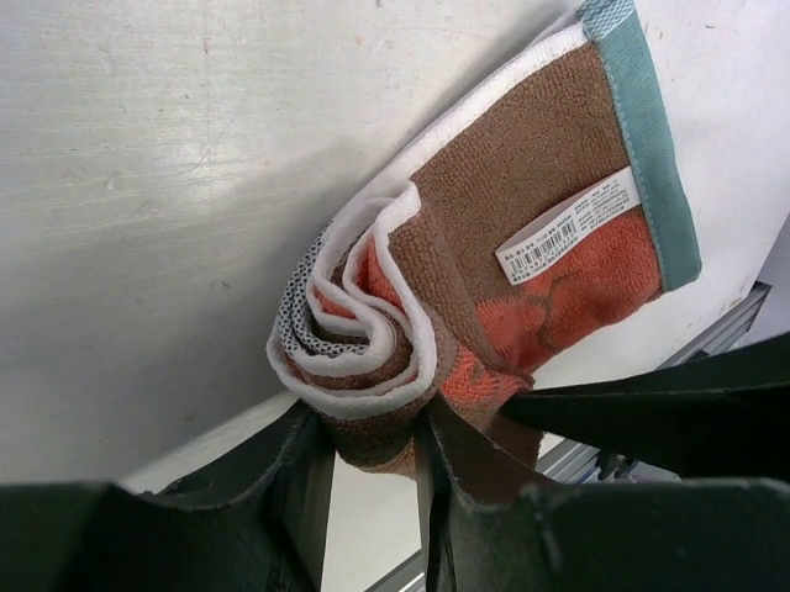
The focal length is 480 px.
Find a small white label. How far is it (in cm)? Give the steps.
Pixel: (541, 243)
Edge pixels: (504, 270), (633, 178)
Span in pixels = √((633 - 504)² + (270 - 178)²) = 158 px
Actual span ≈ 5.5 cm
Depth = focal length · actual span / span in pixels = 480 · 5.5 / 158 = 16.7 cm
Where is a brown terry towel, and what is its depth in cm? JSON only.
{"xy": [417, 299], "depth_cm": 12.8}
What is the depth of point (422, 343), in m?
0.120
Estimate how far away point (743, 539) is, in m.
0.031
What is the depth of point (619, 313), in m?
0.201
